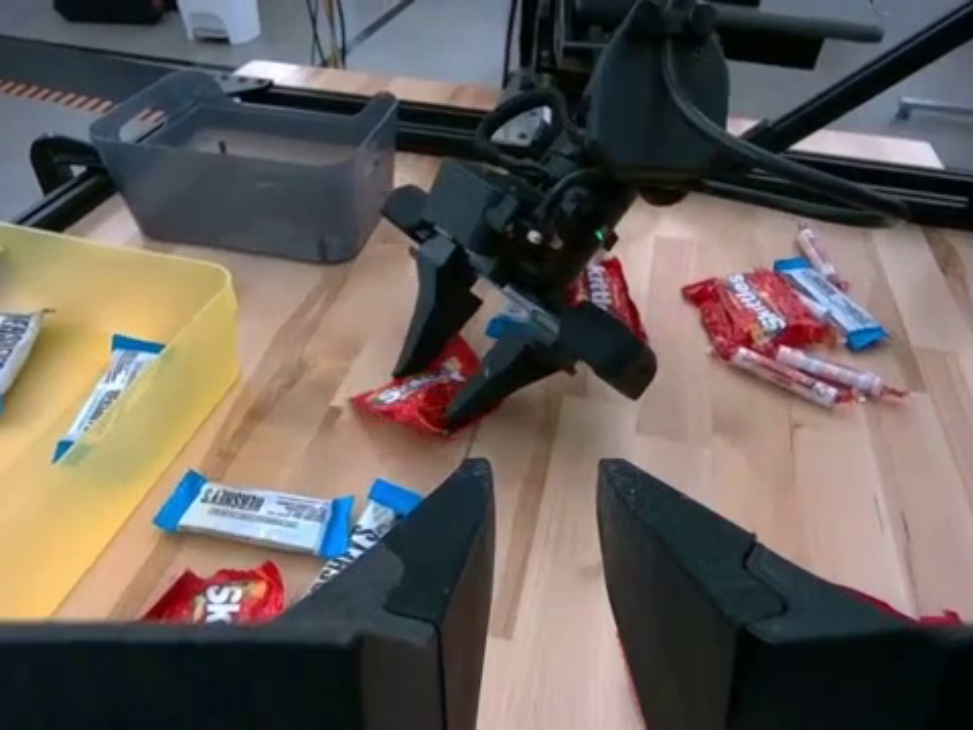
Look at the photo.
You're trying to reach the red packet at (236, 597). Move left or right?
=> left
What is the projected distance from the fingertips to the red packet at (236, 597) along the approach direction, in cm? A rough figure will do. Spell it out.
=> fourteen centimetres
